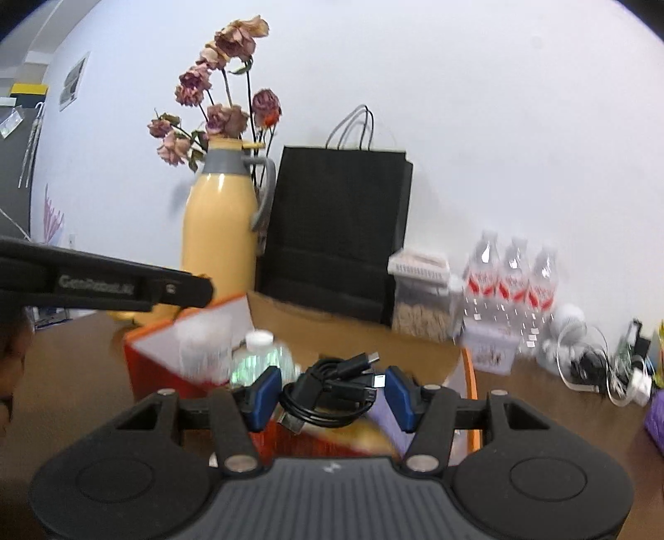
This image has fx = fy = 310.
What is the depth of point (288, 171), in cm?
55.4
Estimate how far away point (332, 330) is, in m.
0.418
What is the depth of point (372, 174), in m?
0.488
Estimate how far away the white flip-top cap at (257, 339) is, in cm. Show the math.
Actual size ≈ 4.2 cm
Edges: (246, 343), (273, 334)
Size in pixels = √((273 − 246)² + (343 − 334)²) = 28 px
Distance from the camera = focal length × actual size ÷ size in pixels = 310 × 4.2 ÷ 28 = 46.5 cm
